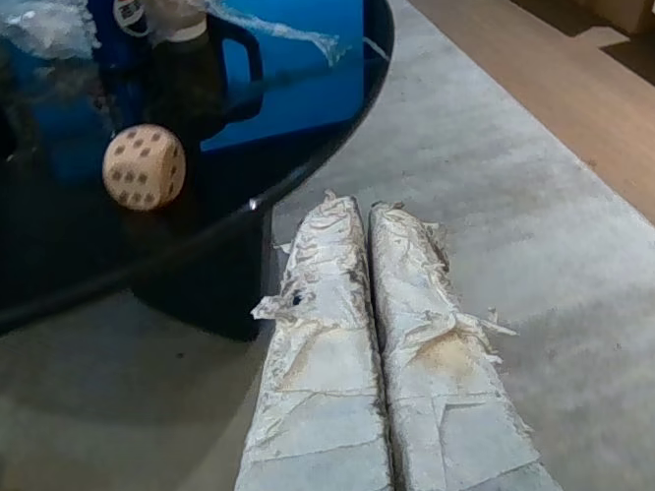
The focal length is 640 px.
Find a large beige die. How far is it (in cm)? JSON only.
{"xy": [143, 166], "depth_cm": 49.6}
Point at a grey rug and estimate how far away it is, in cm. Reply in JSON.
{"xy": [42, 452], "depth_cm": 83.9}
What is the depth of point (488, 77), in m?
1.47
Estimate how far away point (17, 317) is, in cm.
45.1
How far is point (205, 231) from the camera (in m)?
0.50
